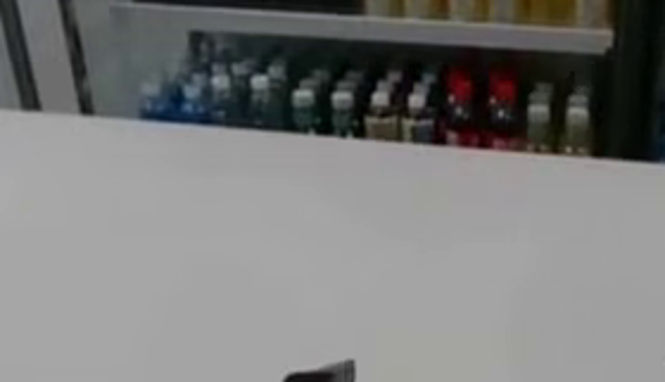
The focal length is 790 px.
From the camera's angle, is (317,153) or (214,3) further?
(214,3)

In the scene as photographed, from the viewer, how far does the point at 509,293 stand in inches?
17.90

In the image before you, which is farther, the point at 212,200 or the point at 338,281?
the point at 212,200

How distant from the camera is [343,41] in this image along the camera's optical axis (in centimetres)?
162.7

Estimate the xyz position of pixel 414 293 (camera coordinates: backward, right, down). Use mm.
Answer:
(-463, 49, 60)

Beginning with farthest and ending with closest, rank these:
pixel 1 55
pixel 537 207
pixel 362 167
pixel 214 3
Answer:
pixel 1 55, pixel 214 3, pixel 362 167, pixel 537 207

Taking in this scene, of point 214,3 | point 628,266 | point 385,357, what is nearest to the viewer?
point 385,357

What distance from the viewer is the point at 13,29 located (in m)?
2.269

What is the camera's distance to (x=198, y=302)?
0.472 meters

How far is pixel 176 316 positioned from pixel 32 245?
14.0 centimetres

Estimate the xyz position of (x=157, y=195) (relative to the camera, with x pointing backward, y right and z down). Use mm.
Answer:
(-604, -121, 4)

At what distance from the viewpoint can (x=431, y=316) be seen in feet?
1.440

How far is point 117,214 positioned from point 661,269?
1.208 feet

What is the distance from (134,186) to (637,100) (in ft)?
2.810

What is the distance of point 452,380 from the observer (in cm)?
38.8

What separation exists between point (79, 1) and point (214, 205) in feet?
3.444

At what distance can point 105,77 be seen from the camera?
5.365 feet

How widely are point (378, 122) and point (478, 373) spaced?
1050 mm

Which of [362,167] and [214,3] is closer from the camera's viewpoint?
[362,167]

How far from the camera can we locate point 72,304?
481 mm

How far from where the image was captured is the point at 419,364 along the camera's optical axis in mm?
403

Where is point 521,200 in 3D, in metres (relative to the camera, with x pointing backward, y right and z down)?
(-0.563, 0.138, 0.007)

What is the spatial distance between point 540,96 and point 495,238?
0.936 metres
